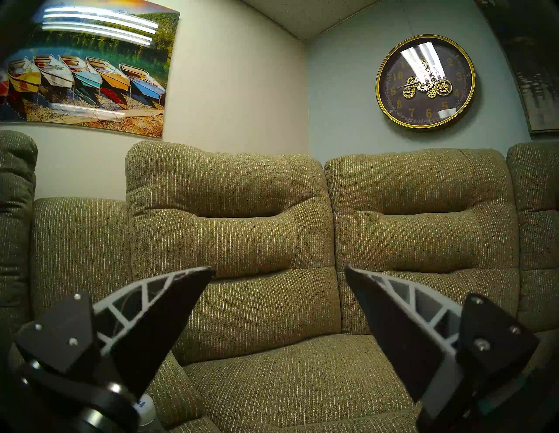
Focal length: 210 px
Which is nearest the camera out of point (254,12) and point (336,161)?
Answer: point (336,161)
What is the true 3D distance from point (378,133) to point (336,161)?
Answer: 68.1 centimetres
What is the distance between the camera and point (366,203)?
Answer: 75.6 centimetres
Which is farther from the spot the photo was taken from, point (425,328) or point (155,393)?
Answer: point (155,393)
From where the camera stands, is point (378,133) or point (85,158) closer?
Answer: point (85,158)
I need the actual distance from point (425,328) to point (155,393), not the on-screen one.
Answer: 33.3 centimetres
